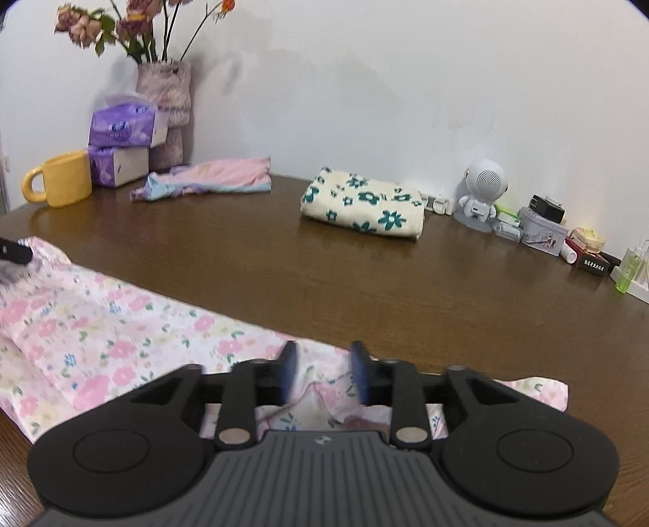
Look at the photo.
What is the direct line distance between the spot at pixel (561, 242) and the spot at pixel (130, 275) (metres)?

~0.717 m

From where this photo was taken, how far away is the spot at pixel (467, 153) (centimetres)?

~52.6 cm

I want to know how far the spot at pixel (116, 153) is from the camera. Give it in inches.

~16.2 in

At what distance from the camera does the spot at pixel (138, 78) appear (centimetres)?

~44.7 cm

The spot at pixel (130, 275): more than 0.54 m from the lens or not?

No

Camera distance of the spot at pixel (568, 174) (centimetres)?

~47.6 cm

